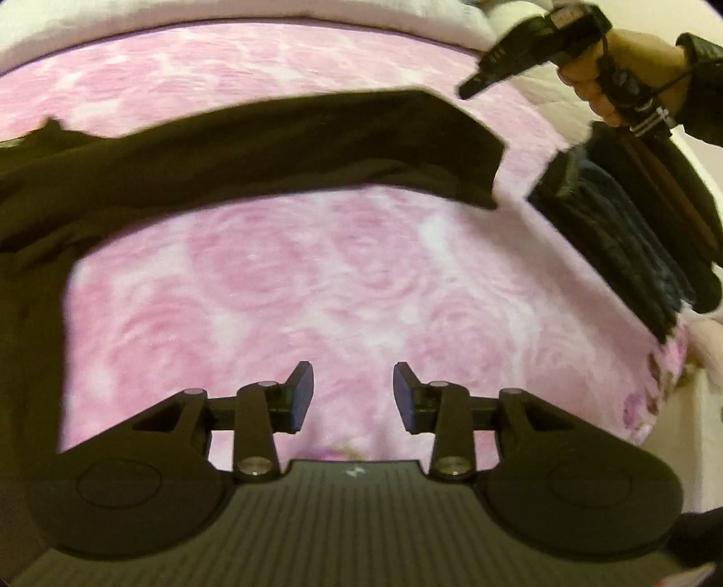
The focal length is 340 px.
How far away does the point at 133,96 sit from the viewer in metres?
0.307

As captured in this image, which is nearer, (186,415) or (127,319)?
(186,415)

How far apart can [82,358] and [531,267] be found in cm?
45.1

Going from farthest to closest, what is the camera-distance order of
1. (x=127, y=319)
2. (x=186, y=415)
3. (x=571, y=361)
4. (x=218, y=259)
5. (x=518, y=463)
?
(x=571, y=361) → (x=218, y=259) → (x=127, y=319) → (x=186, y=415) → (x=518, y=463)

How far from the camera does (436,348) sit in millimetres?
269

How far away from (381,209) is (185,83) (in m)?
0.329

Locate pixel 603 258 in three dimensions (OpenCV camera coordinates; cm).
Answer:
(37.9, -5.0, 41.6)

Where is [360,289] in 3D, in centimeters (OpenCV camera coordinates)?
(0.2, -0.2, 27.6)

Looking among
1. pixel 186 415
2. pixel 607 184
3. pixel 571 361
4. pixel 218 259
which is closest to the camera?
pixel 186 415

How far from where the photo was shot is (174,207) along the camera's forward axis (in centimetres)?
25.4

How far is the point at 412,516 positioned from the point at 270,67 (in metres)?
0.549

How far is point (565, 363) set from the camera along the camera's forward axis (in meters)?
0.306

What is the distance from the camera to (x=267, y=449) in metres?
0.066

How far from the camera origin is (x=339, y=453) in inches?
8.05

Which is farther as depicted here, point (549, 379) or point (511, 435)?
point (549, 379)

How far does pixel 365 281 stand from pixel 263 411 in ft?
0.671

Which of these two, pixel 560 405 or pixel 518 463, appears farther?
pixel 560 405

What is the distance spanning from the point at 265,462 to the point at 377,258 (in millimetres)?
248

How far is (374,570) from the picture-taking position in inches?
1.41

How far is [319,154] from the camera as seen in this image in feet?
0.995

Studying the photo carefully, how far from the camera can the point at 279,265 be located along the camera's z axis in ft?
0.869

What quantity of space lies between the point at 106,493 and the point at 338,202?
0.306m

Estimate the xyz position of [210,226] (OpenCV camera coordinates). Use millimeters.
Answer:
(-127, -55, 262)
